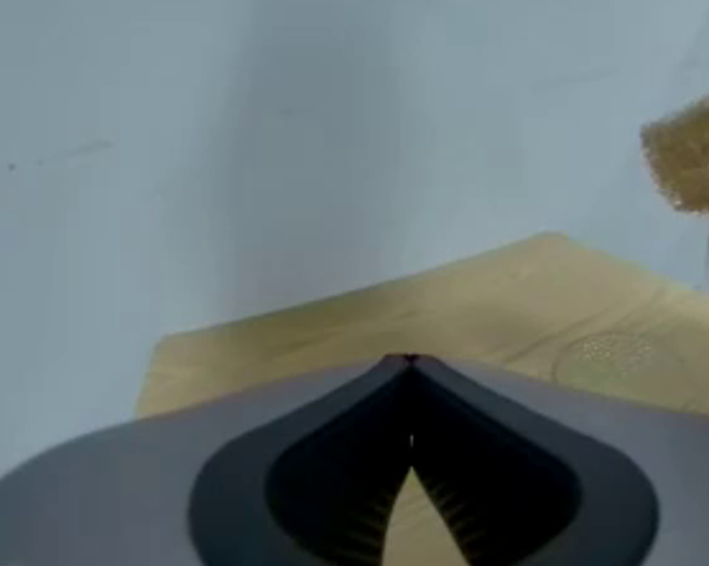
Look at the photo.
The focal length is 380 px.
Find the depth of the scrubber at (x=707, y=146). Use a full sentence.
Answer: The z-distance from the camera to the scrubber at (x=707, y=146) is 5.7 inches.
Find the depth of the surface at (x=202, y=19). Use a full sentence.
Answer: The z-distance from the camera to the surface at (x=202, y=19) is 13.4 inches.
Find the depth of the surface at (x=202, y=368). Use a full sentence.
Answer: The z-distance from the camera to the surface at (x=202, y=368) is 16.8 inches.
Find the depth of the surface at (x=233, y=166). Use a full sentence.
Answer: The z-distance from the camera to the surface at (x=233, y=166) is 16.6 inches.
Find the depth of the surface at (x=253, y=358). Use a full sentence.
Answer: The z-distance from the camera to the surface at (x=253, y=358) is 17.0 inches.
